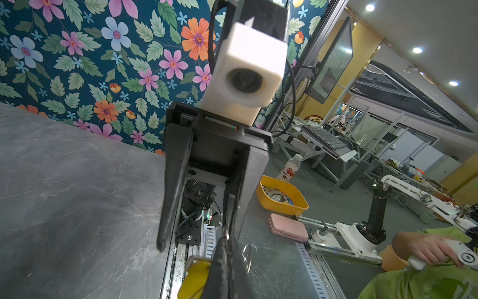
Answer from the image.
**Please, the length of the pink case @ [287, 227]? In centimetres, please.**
I make the pink case @ [287, 227] about 16.9 cm.

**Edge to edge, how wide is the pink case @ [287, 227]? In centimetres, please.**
Maybe 7.3 cm.

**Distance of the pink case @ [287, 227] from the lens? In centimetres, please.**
The pink case @ [287, 227] sits about 64.6 cm away.

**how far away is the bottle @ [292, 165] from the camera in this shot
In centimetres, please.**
The depth is 87.7 cm.

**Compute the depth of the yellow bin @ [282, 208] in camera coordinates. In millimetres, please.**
706 mm or so.

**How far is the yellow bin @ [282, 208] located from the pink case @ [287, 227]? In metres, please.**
Estimated: 0.079 m.

